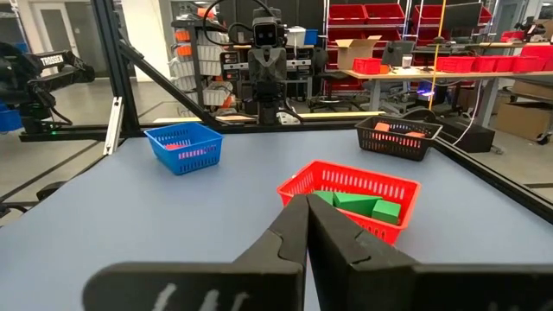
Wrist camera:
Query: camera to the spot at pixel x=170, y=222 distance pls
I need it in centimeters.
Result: ~38.1 centimeters.
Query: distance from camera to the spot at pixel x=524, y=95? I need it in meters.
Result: ~2.986 meters.
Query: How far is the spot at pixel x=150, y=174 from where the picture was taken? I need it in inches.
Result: ~20.2 inches.
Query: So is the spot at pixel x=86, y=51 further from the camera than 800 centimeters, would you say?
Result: Nope.
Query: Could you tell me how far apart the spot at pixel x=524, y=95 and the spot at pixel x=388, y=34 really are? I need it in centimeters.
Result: ~186.9 centimeters.
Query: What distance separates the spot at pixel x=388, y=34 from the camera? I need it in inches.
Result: ~159.9 inches.
